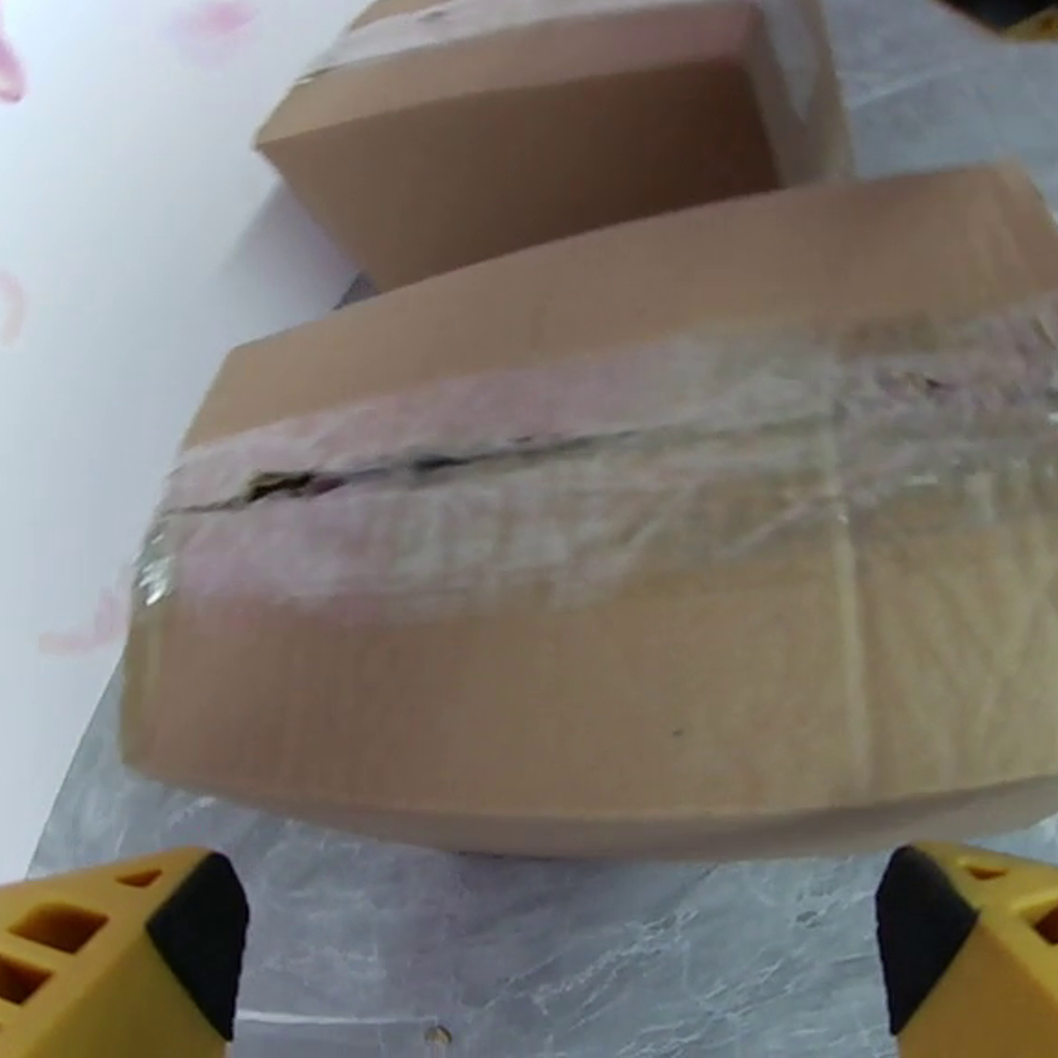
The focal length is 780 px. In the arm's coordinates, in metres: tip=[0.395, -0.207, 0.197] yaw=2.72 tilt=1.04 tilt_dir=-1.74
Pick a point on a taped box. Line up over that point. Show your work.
Taped box: pixel (660, 563)
Where the gripper would land: (783, 893)
Offset right in the image ≈ 0.006 m (measured in the arm's xy plane; from this camera angle, the point appears left of the landing spot)
Offset up in the image ≈ 0.055 m
Image right, in the arm's axes = (cos(yaw), sin(yaw)) = (cos(2.72), sin(2.72)) = (-0.912, 0.409)
Image up, in the arm's axes = (-sin(yaw), cos(yaw)) = (-0.409, -0.912)
Move = offset right × image right + offset up × image up = 0.006 × (-0.912, 0.409) + 0.055 × (-0.409, -0.912) = (-0.028, -0.048) m
Goal = tip + move = (0.395, -0.207) + (-0.028, -0.048) = (0.367, -0.255) m
Distance to move = √((-0.028)² + (-0.048)²) = 0.056 m
Lined up before the move (within 0.02 m)? 0.056 ≥ 0.02, so no
